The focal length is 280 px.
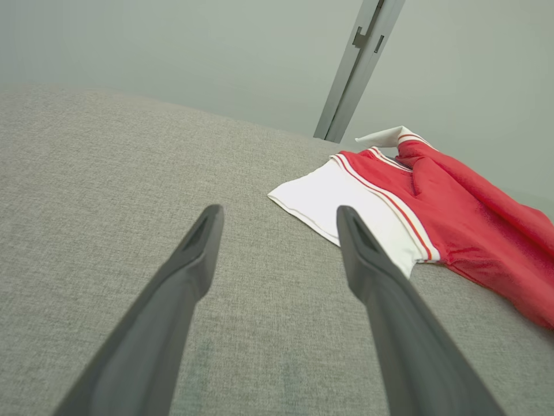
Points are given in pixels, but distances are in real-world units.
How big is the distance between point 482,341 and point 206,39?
0.642 m

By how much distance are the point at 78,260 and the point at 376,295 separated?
0.565 ft

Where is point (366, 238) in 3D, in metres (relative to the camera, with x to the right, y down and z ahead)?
(0.028, 0.010, 0.087)

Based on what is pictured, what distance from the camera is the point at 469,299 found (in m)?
0.226

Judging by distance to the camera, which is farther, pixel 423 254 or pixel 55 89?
pixel 55 89

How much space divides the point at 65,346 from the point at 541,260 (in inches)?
15.37

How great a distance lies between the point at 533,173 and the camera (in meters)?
0.826

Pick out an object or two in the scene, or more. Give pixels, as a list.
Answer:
- shirt (479, 231)

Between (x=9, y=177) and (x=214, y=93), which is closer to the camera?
(x=9, y=177)

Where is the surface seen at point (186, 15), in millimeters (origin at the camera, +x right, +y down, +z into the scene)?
(-178, -380, 530)

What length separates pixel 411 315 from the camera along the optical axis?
0.066 m

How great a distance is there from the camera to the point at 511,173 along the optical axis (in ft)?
2.704

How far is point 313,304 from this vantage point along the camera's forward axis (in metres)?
0.187

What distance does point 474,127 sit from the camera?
723 mm

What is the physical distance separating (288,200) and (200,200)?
0.254ft

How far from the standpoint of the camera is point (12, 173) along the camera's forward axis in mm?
202

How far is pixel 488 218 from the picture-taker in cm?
31.1

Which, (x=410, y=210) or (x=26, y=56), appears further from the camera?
(x=26, y=56)
